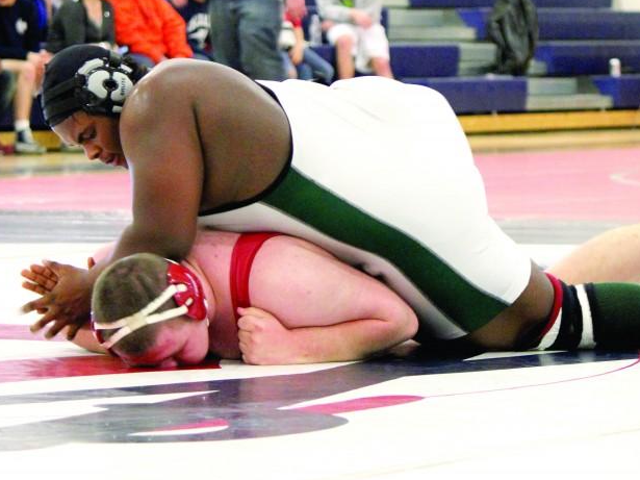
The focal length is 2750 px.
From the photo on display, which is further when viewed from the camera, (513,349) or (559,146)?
(559,146)

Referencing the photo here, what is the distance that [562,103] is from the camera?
72.5 feet

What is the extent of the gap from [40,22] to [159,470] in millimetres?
14133

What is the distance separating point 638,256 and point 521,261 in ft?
2.29

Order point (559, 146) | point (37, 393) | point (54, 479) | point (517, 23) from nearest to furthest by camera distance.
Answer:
point (54, 479) < point (37, 393) < point (559, 146) < point (517, 23)

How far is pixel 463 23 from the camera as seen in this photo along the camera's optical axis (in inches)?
907

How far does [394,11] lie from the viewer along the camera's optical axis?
22.8 m

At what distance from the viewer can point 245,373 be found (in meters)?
4.45

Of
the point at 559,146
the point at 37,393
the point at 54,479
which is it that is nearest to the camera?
the point at 54,479

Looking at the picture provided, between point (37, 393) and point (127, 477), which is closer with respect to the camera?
point (127, 477)

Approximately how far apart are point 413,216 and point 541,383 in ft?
1.39

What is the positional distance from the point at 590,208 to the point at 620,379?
5.57 m

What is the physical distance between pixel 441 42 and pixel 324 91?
17.9 metres

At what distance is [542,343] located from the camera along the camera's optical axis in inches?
192

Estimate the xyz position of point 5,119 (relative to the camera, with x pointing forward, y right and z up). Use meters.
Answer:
(17.45, -1.99, 0.77)

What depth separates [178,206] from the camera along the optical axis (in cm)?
437

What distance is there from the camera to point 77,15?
15932 millimetres

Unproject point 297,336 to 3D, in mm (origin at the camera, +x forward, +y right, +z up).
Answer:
(4559, -38, -160)

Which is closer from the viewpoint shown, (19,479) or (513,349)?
(19,479)

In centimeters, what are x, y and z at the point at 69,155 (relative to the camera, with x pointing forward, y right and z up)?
(1674, -153, 51)

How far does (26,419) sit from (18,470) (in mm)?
584

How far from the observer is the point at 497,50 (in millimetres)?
21829

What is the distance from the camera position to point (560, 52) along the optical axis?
22.5 meters
